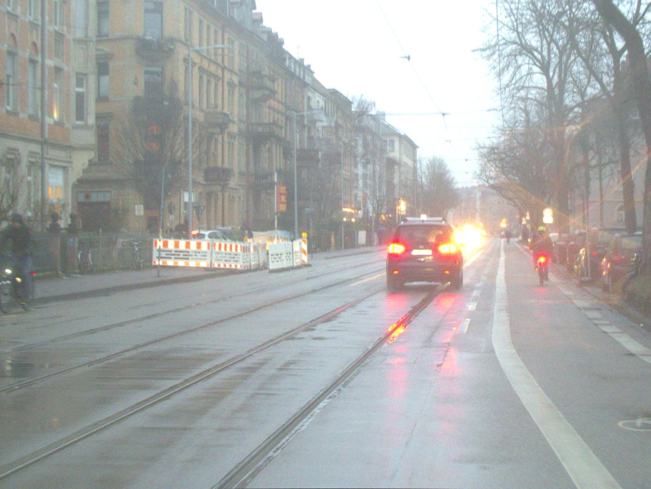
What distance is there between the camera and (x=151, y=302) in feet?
166

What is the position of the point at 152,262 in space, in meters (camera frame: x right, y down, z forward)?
(-6.29, 0.63, 50.58)

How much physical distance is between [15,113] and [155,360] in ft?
35.5

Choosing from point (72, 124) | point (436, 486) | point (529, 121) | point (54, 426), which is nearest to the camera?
point (436, 486)

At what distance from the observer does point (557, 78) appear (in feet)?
51.5

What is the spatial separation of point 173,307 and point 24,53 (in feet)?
39.1

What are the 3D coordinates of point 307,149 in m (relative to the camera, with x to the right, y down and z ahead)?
(-0.64, -3.43, 50.99)

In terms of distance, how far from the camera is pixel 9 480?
8439 millimetres

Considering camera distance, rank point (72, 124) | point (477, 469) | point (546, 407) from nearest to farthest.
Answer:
point (477, 469)
point (546, 407)
point (72, 124)

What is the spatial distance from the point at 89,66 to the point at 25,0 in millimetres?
7071

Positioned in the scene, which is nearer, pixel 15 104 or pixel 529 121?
pixel 529 121

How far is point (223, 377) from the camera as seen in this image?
50634 millimetres

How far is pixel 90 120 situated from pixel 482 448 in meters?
53.1

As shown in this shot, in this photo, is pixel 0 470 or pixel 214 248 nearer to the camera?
pixel 0 470

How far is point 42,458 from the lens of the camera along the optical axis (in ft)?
30.3

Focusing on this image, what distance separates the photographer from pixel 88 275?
4148 centimetres

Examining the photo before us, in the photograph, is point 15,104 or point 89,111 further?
point 89,111

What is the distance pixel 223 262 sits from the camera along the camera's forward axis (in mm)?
50828

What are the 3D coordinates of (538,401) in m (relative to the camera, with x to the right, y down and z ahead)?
(1.90, 1.39, 12.43)

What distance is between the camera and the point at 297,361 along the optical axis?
50.9 m

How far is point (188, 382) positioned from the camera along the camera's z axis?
5053 centimetres

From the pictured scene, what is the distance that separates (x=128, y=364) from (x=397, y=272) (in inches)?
744

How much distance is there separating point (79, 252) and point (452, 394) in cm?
3018
